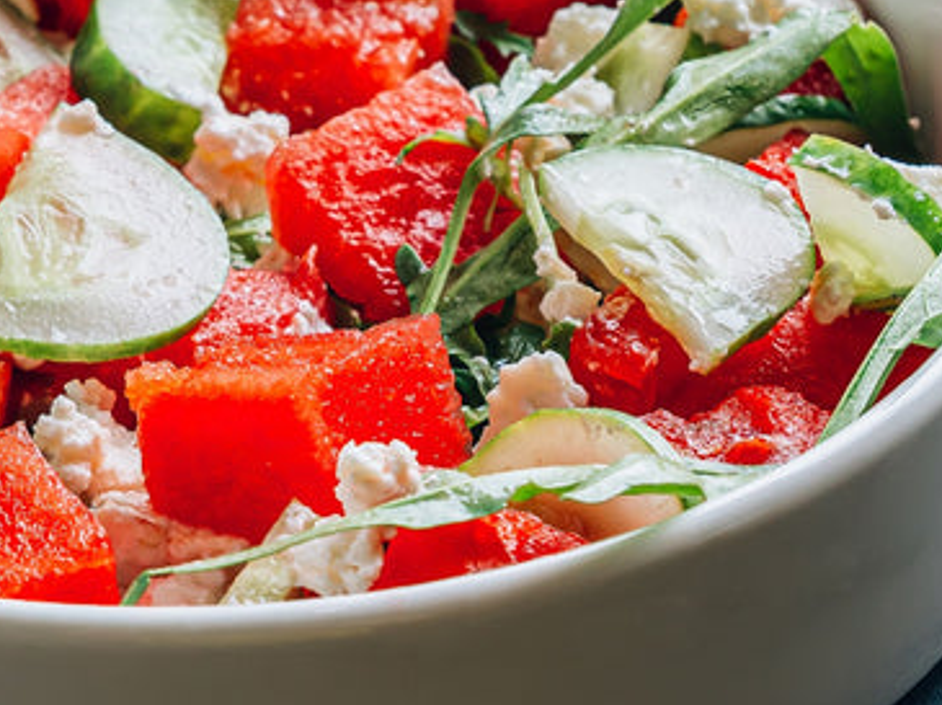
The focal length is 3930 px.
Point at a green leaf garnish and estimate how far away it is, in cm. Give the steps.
Location: (481, 504)
Edges: (125, 592), (760, 468)
Size in the image = √((760 - 125)² + (592 - 468)²) = 647 px
Actual size ≈ 7.0 cm
Depth = focal length × actual size / size in the image = 3930 × 7.0 / 647 = 42.5 cm
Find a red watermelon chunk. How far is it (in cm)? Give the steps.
Location: (290, 419)
Edges: (143, 458), (450, 378)
Size in the image = √((450 - 143)² + (458 - 378)²) = 317 px
Actual size ≈ 3.6 cm
Depth = focal length × actual size / size in the image = 3930 × 3.6 / 317 = 44.6 cm
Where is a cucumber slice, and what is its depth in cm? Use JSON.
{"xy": [89, 251], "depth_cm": 48.2}
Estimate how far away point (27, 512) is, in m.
0.446
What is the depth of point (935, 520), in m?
0.443
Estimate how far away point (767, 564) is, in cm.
42.4
